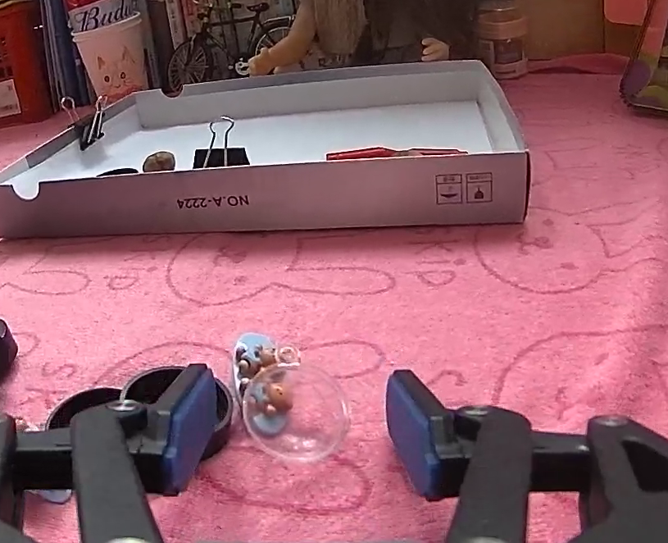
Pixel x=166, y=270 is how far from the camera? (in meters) 0.275 meters
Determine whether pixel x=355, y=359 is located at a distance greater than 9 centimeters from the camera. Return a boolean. True
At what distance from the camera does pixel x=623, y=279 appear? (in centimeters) 23.0 centimeters
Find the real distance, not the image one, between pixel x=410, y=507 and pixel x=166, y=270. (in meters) 0.169 meters
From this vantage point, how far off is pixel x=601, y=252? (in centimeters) 25.1 centimeters
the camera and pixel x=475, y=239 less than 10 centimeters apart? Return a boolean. False
